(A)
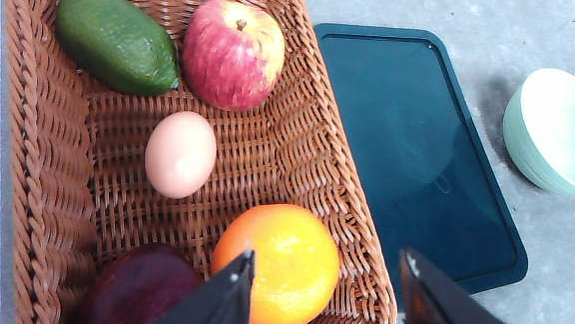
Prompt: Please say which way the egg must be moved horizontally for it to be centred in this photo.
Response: Right.

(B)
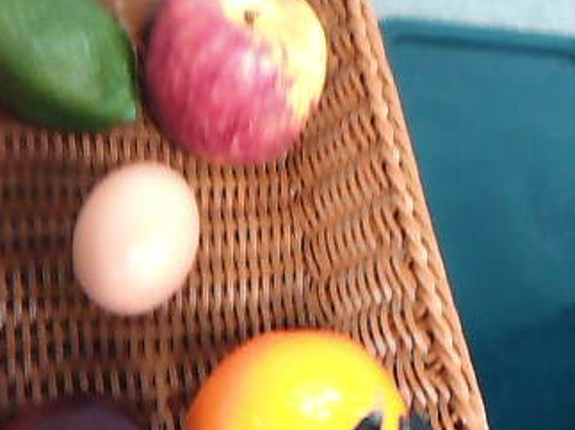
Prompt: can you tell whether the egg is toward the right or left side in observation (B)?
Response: Left.

